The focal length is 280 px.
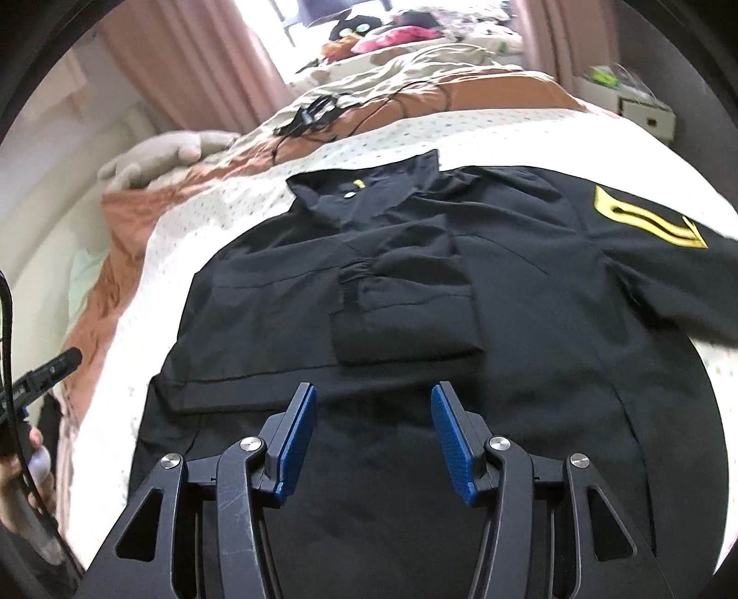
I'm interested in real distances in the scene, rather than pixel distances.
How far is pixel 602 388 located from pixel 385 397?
154 mm

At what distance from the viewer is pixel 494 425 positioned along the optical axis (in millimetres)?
156

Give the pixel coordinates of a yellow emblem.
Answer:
(646, 217)

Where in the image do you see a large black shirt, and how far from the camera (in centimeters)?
(508, 323), 19.6 centimeters

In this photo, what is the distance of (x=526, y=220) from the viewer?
25.2 centimetres

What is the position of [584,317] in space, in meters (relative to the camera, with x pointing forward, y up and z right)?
(0.173, 0.000, 0.161)

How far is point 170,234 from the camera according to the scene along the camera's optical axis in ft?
1.933

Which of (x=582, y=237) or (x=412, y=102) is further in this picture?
(x=412, y=102)

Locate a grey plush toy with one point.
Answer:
(157,157)

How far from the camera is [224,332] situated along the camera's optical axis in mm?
300

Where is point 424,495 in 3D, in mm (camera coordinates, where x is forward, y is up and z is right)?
(144, -106, 31)

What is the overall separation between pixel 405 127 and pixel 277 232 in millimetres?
321

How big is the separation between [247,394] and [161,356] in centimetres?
24.6

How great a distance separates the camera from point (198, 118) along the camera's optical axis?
1008 mm

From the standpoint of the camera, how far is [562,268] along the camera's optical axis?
0.204 meters

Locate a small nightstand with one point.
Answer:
(646,106)

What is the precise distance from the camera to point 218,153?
89.3 centimetres

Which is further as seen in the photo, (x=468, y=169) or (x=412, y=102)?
(x=412, y=102)

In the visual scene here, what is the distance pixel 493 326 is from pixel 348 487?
153 mm

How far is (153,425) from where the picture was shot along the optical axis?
248mm

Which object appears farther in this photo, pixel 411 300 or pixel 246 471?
pixel 411 300
